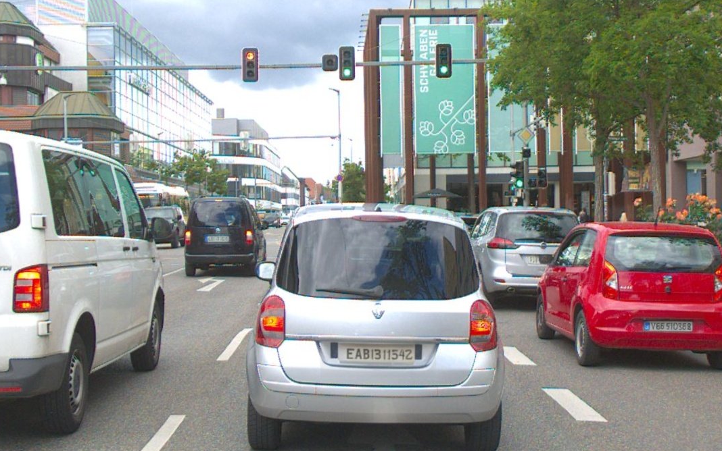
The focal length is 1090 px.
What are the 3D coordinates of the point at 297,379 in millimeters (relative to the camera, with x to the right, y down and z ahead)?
(-383, 889, 6631)

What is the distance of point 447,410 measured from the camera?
6.61 meters

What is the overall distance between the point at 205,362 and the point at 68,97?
65.7 metres

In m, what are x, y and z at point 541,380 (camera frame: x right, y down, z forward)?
(1.69, 1.38, 10.19)

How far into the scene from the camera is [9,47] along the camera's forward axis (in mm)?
77855

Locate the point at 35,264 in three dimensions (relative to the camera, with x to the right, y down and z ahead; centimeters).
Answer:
(-197, 23, 662)

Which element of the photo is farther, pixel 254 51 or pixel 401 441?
pixel 254 51

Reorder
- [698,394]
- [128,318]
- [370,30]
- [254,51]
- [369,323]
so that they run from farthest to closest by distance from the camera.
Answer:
[370,30] → [254,51] → [698,394] → [128,318] → [369,323]

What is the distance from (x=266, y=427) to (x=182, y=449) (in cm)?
62

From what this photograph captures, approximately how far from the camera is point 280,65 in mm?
34697

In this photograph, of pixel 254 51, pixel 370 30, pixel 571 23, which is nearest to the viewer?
pixel 571 23

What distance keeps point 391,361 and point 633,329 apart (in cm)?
501

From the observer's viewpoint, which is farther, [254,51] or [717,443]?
[254,51]

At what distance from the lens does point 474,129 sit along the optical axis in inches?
2556

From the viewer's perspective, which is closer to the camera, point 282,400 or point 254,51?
point 282,400

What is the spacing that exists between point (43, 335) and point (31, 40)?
253 feet

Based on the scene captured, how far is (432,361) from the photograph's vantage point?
6.64 m

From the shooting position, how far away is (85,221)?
7.78 m

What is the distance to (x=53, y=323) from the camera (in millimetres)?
6823

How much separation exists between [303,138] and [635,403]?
5684 cm

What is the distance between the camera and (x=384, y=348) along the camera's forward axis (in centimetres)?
673

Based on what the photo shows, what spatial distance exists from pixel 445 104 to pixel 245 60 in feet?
103

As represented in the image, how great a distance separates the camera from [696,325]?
10.9 m
